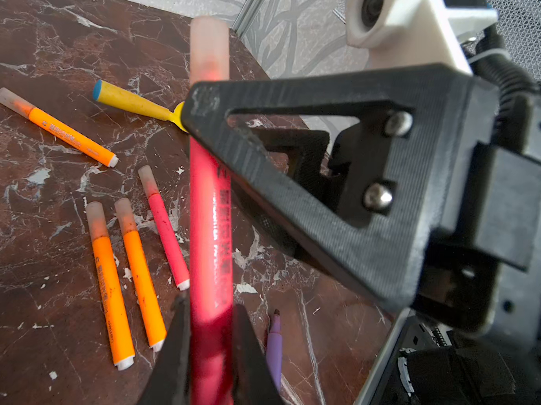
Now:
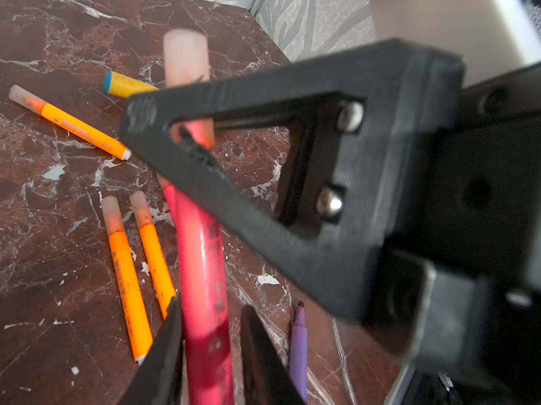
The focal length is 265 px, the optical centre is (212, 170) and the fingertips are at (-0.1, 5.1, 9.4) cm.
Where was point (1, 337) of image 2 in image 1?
out of view
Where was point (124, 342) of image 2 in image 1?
[104, 347]
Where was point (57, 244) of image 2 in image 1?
[39, 247]
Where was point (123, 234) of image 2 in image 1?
[106, 239]
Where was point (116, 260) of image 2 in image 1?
[99, 265]
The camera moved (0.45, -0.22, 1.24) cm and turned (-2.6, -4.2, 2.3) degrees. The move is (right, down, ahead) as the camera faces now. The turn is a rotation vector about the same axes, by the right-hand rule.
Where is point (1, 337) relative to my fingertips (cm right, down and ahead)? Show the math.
Match in image 1: out of view, so can't triangulate
Depth by eye ≈ 18.0 cm
Right of the camera ≈ -14.4 cm
Down from the camera ≈ 10.7 cm
From the fingertips = (right, down, depth) − fingertips = (-14.4, 10.7, 18.0) − (-0.1, 5.1, 9.4) = (-14.3, 5.6, 8.6) cm
Is that point where the fingertips would close? no
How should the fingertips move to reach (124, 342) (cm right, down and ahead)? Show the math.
Match in image 1: (104, 347)
Lens distortion: small
With the camera's turn undone = (104, 347) rotated by (2.6, 4.2, -2.3) degrees = (135, 330)
Parallax in y = 330 − 342 = -12 px
Pixels from centre = 330 − 170 = 160 px
Depth = (focal length × move down − pixels from centre × move ahead) / parallax = (265 × (-0.22) − 160 × 1.24) / (-12) = (-58.3 − 198.4) / (-12) = -256.7 / (-12) = 21.4 cm
Right of the camera ≈ -7.1 cm
Down from the camera ≈ 13.1 cm
From the fingertips = (right, down, depth) − fingertips = (-7.1, 13.1, 21.4) − (-0.1, 5.1, 9.4) = (-7.0, 8.0, 12.0) cm
Is that point where the fingertips would close? no
